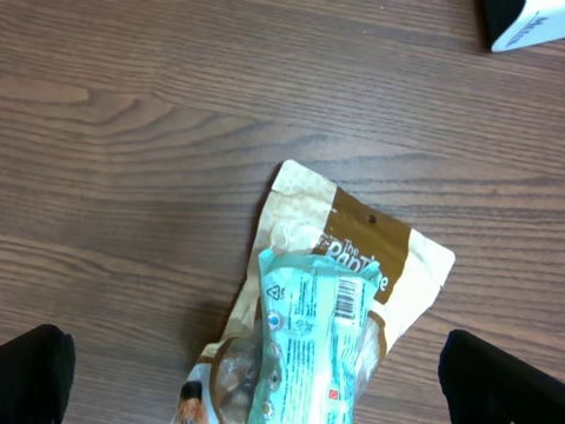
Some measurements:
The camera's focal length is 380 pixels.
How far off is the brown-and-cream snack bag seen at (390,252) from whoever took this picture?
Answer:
~27.8 cm
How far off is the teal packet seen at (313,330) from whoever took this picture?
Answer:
~24.1 cm
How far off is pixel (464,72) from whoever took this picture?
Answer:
~31.0 cm
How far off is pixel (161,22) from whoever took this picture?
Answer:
~29.0 cm
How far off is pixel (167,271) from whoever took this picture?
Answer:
~29.1 cm
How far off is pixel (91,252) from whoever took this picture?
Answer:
~28.6 cm
